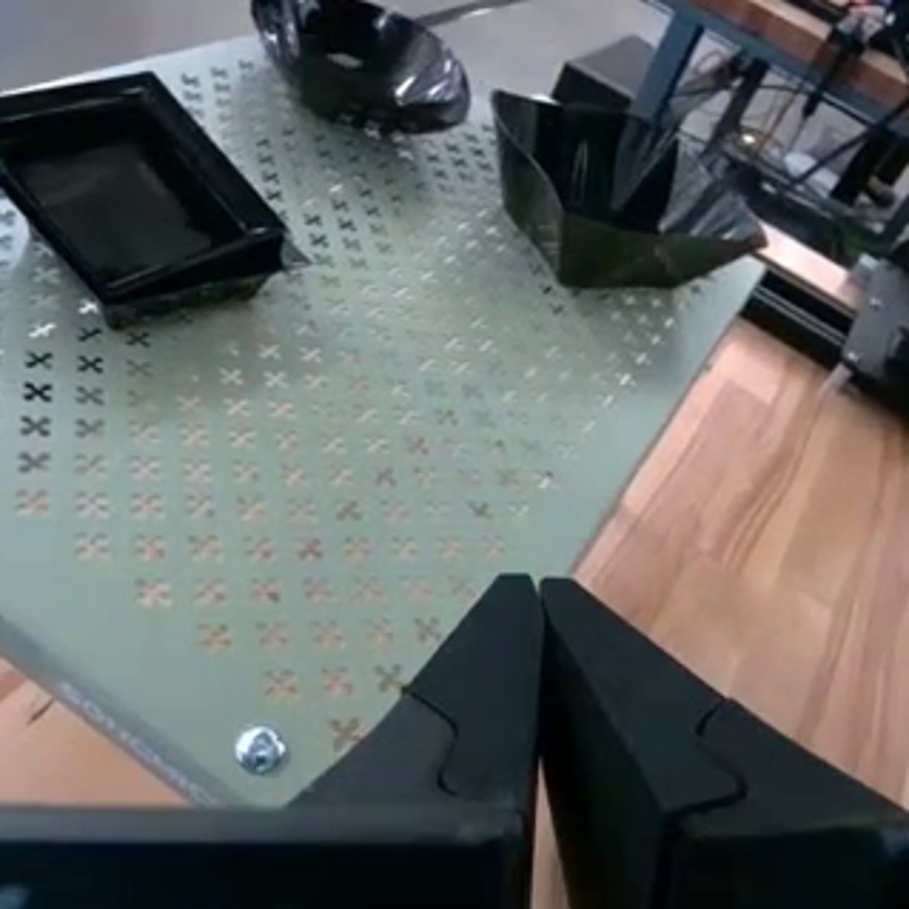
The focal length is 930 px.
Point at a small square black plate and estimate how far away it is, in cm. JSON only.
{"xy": [132, 192], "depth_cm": 24.4}
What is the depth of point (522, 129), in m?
0.33
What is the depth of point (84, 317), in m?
0.23
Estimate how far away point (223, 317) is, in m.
0.24
